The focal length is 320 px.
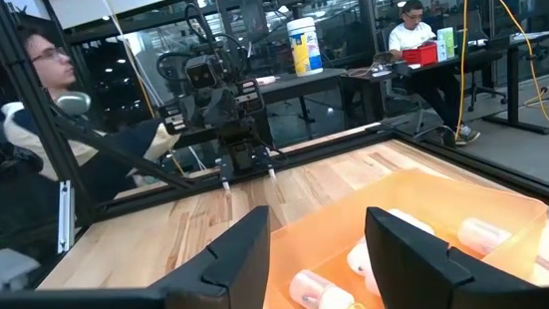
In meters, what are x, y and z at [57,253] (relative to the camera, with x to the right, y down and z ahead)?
(-0.412, 0.189, 0.626)

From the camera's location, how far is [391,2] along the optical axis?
368.4 cm

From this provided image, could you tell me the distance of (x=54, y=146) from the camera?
68.6 cm

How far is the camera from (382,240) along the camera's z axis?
0.088m

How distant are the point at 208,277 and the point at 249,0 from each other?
5.328 feet

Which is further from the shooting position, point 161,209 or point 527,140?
point 527,140

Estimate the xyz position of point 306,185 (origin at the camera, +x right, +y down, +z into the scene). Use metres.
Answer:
(0.064, 0.063, 0.638)

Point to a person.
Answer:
[55,71]

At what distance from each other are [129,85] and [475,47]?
3553 mm

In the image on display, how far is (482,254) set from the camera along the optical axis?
0.327m

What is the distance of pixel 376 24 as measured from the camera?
3.716 metres

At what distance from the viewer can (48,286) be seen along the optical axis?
0.513 m

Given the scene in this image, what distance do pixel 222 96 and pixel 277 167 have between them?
0.269 meters

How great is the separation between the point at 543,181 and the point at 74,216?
0.840 metres

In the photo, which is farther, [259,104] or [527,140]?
[527,140]

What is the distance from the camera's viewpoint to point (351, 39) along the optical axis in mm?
3765

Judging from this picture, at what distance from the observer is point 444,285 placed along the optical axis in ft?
0.191

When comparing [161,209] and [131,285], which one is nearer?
[131,285]
